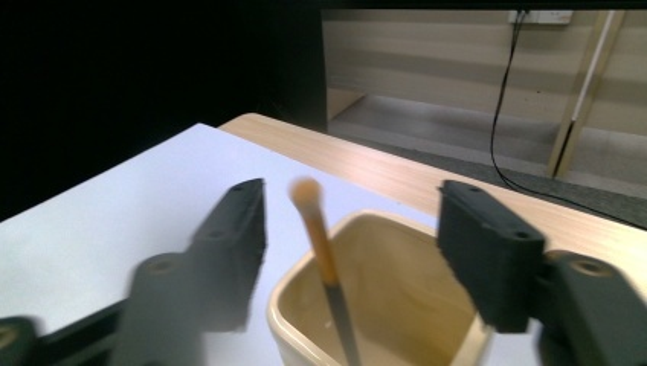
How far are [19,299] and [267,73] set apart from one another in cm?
123.1

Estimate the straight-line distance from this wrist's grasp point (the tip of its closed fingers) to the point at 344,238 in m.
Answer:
0.07

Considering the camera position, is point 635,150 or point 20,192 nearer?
point 20,192

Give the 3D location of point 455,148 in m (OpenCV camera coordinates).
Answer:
(0.631, -0.159, 1.574)

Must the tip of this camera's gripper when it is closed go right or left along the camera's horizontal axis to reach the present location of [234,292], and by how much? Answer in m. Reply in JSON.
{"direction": "left", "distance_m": 0.028}

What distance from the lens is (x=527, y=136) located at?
59.97 inches

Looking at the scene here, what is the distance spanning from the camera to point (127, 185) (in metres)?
0.44

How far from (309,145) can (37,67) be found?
0.78 meters

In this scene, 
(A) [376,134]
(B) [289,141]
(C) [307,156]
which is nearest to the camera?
(C) [307,156]

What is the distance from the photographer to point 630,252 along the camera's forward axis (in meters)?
0.28

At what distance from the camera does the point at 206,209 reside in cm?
37.8

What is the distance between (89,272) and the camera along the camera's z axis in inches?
12.70

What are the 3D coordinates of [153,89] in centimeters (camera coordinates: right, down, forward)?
(-55.1, -30.2, 107.2)

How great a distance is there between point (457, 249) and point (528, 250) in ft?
0.08

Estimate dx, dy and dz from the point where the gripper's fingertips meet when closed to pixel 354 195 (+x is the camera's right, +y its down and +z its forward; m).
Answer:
(0.026, 0.009, 0.252)

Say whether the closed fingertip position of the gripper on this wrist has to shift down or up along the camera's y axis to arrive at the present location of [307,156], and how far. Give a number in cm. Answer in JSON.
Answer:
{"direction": "up", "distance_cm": 4.4}

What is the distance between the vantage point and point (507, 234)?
0.07 metres

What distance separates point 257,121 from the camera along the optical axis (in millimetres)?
598

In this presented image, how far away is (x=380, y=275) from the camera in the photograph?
0.644 feet

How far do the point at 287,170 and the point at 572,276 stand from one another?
372 millimetres

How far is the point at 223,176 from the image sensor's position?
16.88 inches

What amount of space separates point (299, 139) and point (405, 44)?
1062 mm

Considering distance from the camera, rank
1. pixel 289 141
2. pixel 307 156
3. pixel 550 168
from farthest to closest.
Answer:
1. pixel 550 168
2. pixel 289 141
3. pixel 307 156

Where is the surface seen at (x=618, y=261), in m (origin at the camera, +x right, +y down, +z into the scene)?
(0.248, 0.067, 0.276)

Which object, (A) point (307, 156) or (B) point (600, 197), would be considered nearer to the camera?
(A) point (307, 156)

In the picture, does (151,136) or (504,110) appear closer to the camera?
(151,136)

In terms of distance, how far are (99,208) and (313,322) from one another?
0.36 metres
